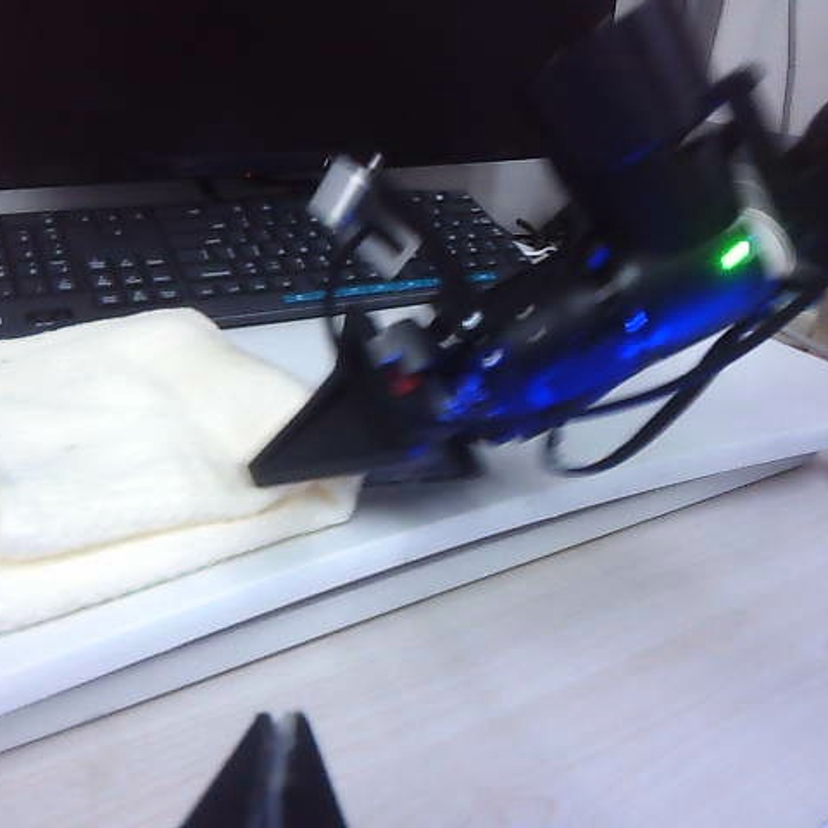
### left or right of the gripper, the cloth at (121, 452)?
left

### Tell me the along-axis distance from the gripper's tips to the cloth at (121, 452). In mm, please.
roughly 209mm

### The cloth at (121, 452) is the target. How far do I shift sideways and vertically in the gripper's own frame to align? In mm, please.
left: 91mm / down: 90mm

